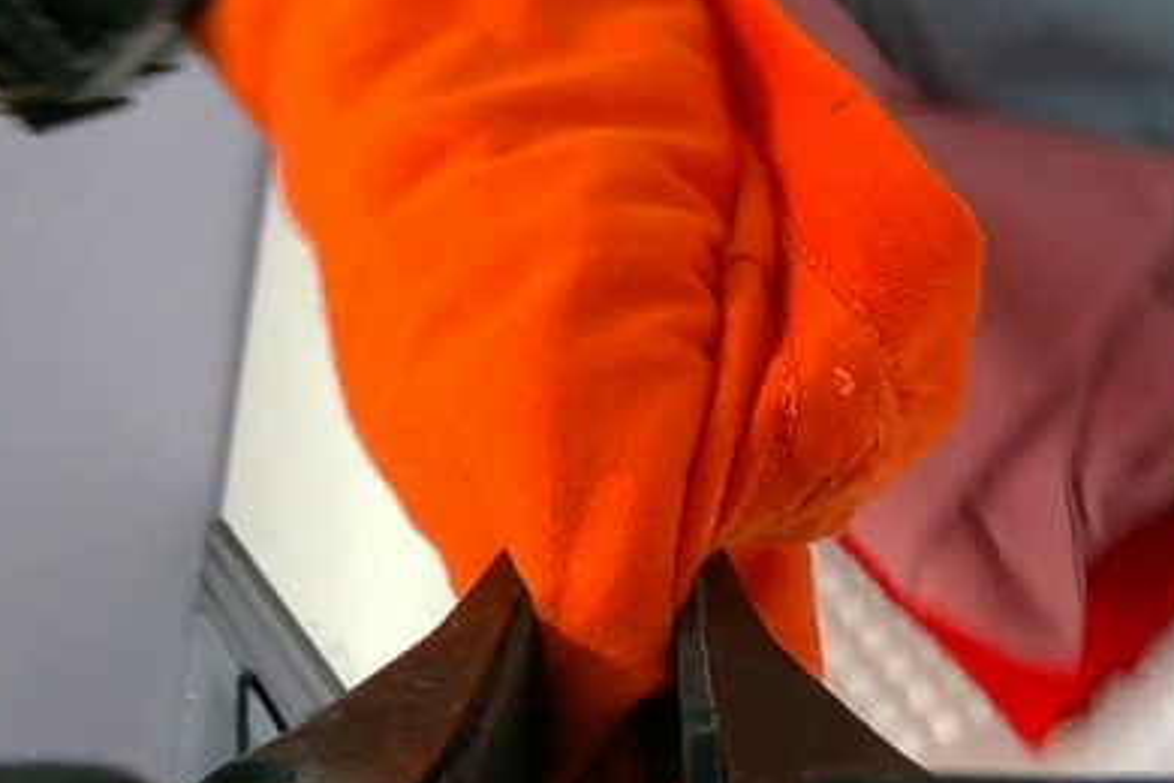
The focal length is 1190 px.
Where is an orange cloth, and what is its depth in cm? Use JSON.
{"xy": [642, 347], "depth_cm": 13.3}
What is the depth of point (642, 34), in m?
0.168
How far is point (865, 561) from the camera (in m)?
0.388
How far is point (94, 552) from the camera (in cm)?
80.2
